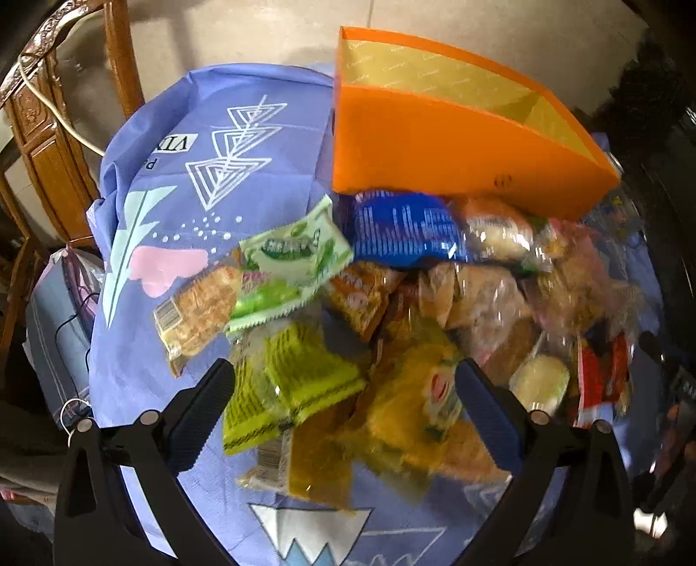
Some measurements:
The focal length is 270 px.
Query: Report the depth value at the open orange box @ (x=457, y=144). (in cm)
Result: Around 17.4 centimeters
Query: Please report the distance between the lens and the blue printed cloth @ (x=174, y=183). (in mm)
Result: Around 237 millimeters
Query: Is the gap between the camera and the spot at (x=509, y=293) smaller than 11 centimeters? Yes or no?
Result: No
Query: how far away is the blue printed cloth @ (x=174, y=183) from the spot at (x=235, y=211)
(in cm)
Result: Around 9.7 centimeters
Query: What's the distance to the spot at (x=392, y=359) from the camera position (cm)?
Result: Around 15.9 centimeters
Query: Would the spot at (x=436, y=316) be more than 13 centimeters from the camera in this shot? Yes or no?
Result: Yes
